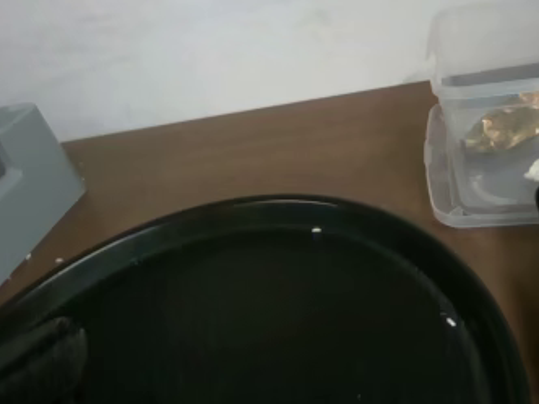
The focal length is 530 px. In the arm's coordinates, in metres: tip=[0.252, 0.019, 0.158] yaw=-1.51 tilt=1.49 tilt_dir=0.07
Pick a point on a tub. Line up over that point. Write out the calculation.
Tub: pixel (466, 172)
Going straight down, the gripper lands: below the image
Offset right in the image ≈ 0.065 m
Offset up in the image ≈ 0.243 m
Image right, in the arm's axes = (cos(yaw), sin(yaw)) = (cos(-1.51), sin(-1.51)) = (0.061, -0.998)
Image up, in the arm's axes = (-sin(yaw), cos(yaw)) = (0.998, 0.061)
Move = offset right × image right + offset up × image up = 0.065 × (0.061, -0.998) + 0.243 × (0.998, 0.061) = (0.246, -0.050) m
Target = tip + move = (0.252, 0.019) + (0.246, -0.050) = (0.498, -0.031) m
Length of the move = √(0.246² + (-0.050)²) = 0.251 m
Lined up before the move (within 0.02 m)? 0.251 ≥ 0.02, so no
